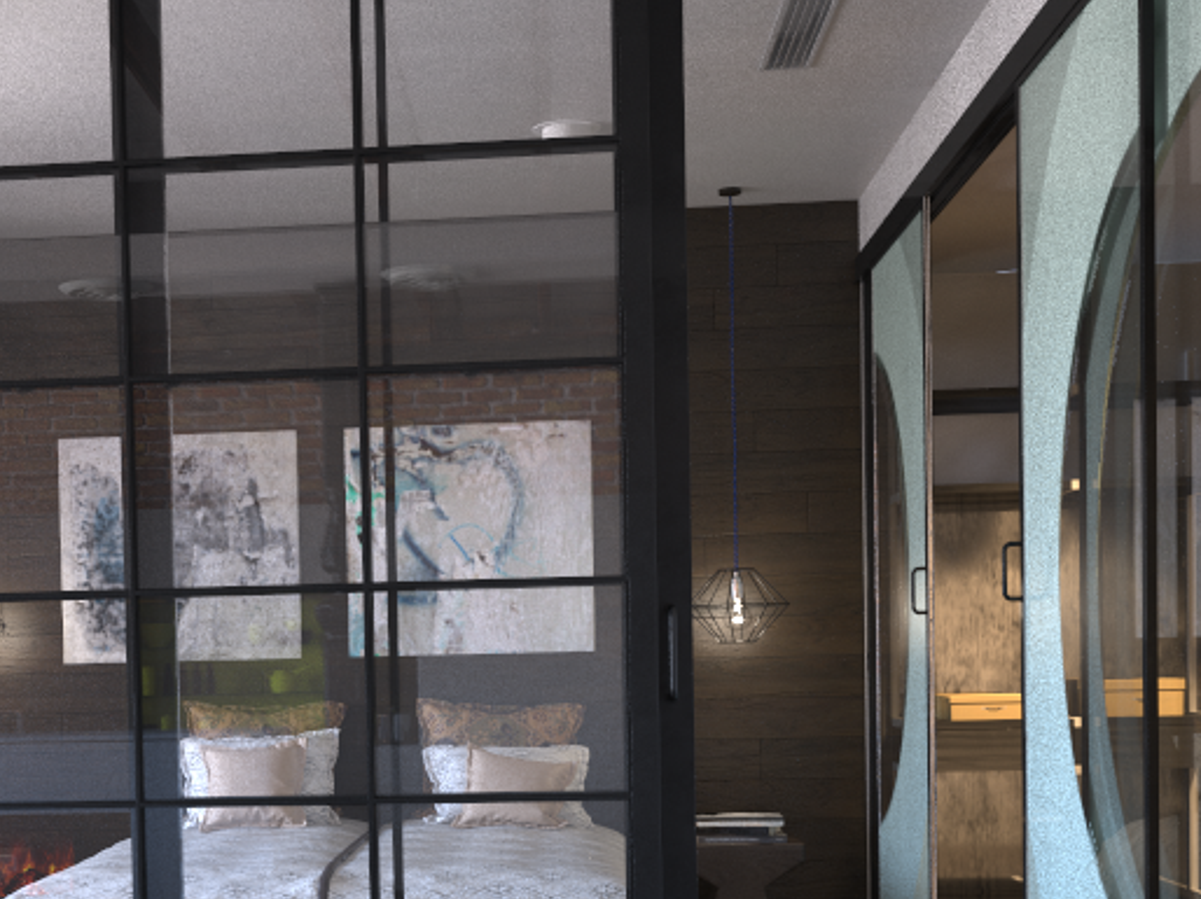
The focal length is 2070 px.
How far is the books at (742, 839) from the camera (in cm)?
750.6
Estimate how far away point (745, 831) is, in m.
7.485
